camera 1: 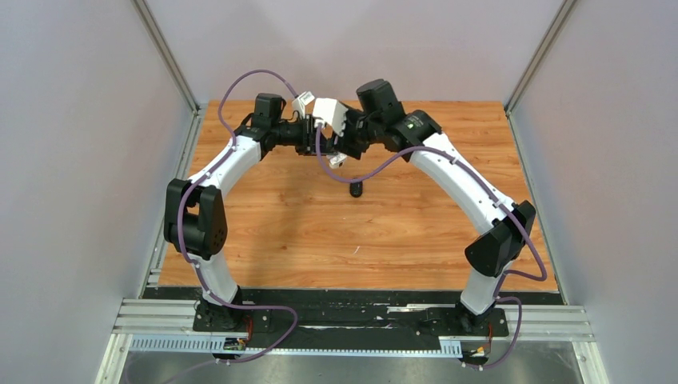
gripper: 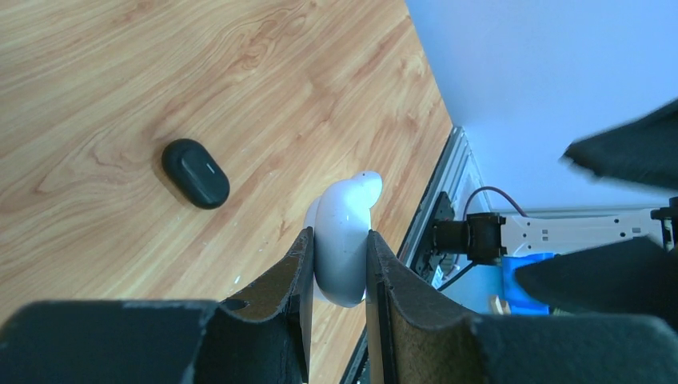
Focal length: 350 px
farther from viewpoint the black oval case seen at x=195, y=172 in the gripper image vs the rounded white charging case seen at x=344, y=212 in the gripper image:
the black oval case
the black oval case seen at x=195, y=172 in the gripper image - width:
3.7cm
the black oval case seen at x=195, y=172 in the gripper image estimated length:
6.6cm
